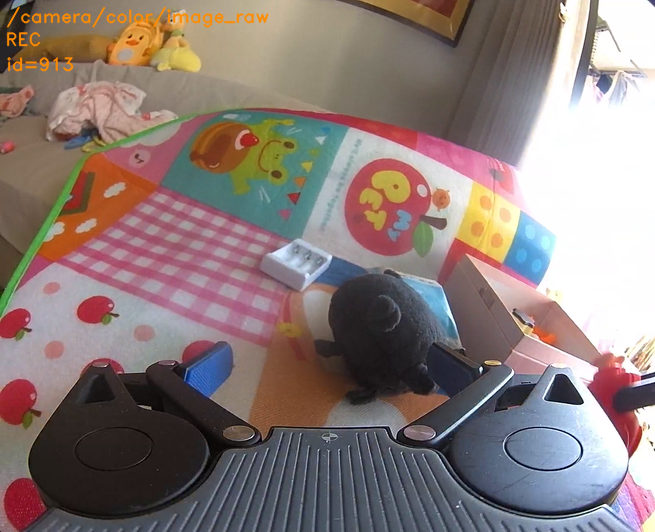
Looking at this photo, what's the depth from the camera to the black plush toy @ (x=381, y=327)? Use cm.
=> 18.0
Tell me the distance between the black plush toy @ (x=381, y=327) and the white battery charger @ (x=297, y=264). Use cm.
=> 14.3
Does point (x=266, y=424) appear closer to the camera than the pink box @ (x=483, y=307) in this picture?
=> yes
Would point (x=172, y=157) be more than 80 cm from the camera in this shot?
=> no
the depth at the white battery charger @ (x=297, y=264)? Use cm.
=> 30.3
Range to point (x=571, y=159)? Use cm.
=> 62.5
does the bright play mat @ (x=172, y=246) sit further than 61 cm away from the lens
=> no
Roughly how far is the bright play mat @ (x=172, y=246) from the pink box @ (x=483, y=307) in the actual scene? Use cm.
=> 32.2
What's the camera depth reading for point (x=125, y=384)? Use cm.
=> 7.9
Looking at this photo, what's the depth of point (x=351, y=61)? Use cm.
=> 101.8
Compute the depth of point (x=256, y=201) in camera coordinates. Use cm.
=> 36.7
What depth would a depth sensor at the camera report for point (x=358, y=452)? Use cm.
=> 5.6
